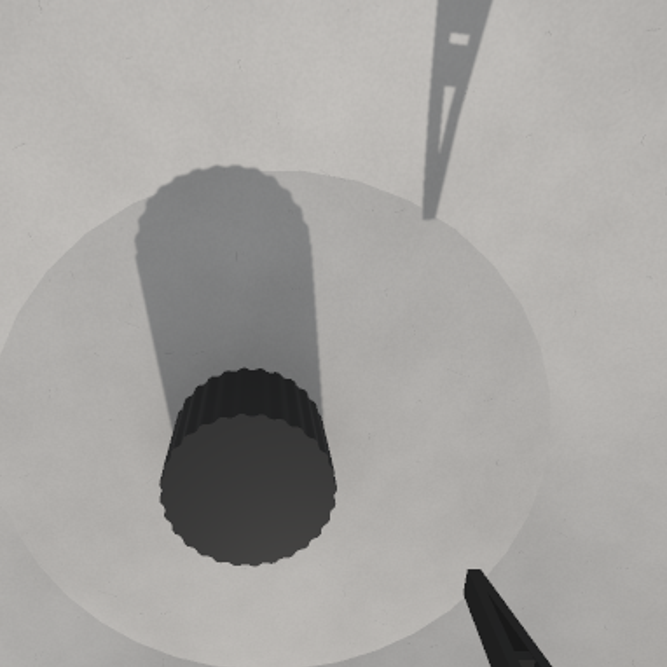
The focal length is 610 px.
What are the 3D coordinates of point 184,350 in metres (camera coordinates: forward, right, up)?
(0.154, -0.038, -0.004)

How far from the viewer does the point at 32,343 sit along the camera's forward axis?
149mm

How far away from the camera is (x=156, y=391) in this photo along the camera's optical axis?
157 mm

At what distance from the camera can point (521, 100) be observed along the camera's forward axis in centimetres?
13.8

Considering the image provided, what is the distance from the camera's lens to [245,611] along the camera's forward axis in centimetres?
18.1

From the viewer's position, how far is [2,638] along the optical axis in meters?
0.167

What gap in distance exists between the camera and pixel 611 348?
163 mm

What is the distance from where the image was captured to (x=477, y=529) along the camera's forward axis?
0.595 ft

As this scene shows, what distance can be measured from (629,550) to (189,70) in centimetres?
17.0

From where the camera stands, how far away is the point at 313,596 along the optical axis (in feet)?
0.598

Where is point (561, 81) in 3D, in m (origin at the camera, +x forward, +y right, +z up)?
(0.135, 0.046, 0.051)
